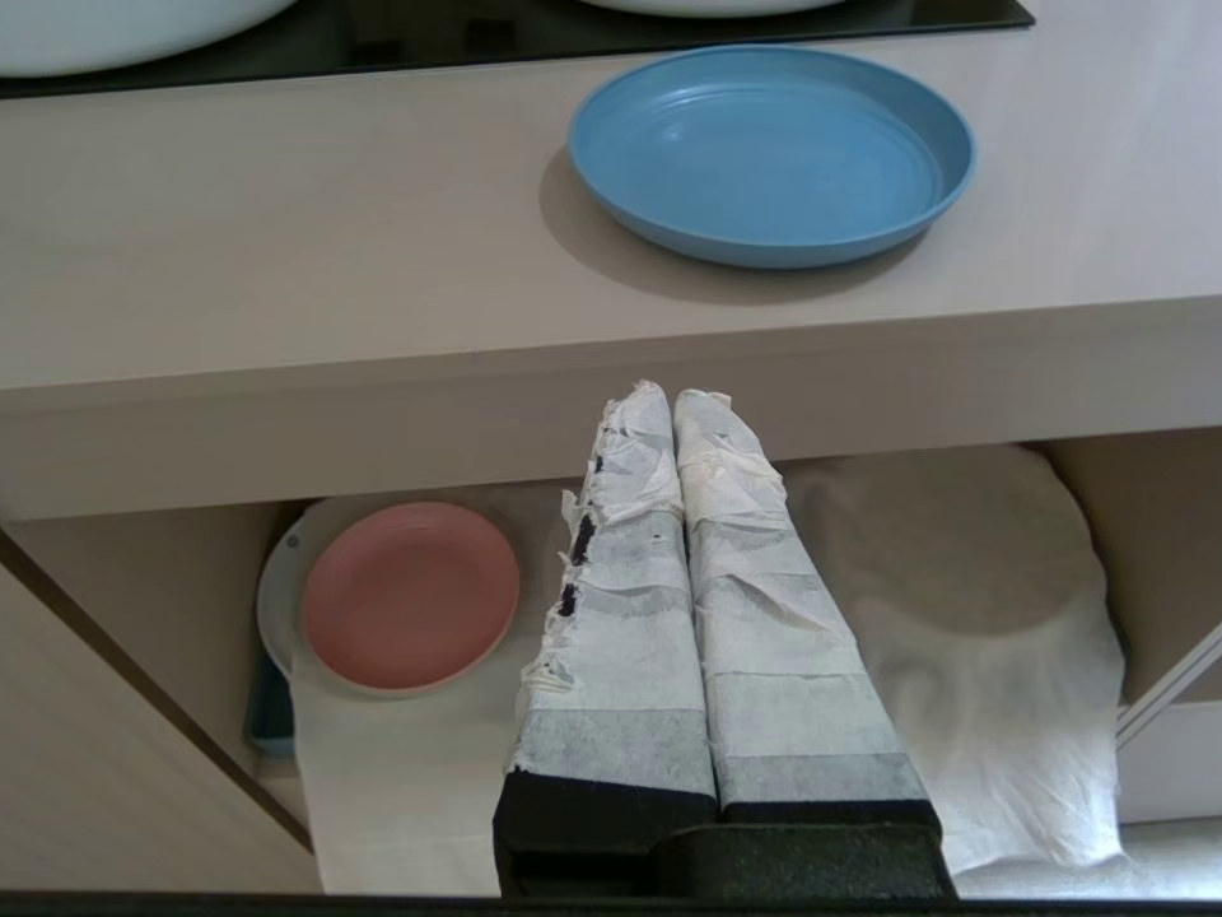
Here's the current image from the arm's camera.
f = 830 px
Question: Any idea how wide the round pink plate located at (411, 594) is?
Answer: About 19.8 centimeters, judging by the image.

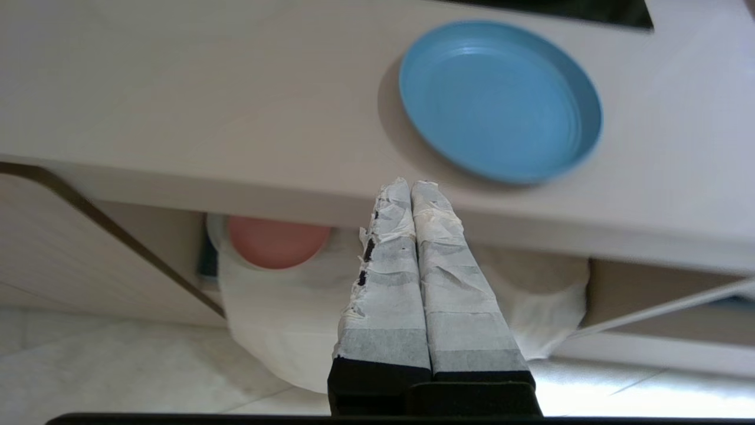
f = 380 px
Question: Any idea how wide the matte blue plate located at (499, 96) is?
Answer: About 20.1 centimeters, judging by the image.

